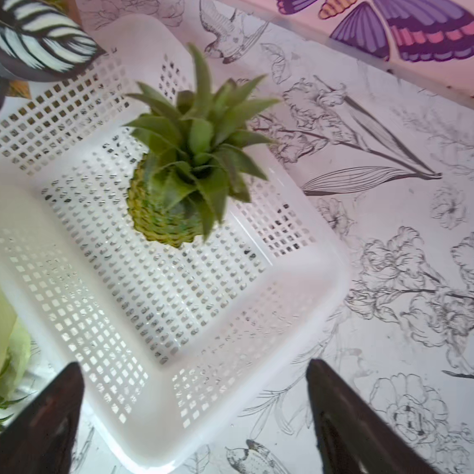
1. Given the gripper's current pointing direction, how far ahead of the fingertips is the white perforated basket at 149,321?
~193 millimeters
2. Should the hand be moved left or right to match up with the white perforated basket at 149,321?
left
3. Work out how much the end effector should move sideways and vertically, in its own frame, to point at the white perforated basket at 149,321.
left 58 millimeters, down 170 millimeters
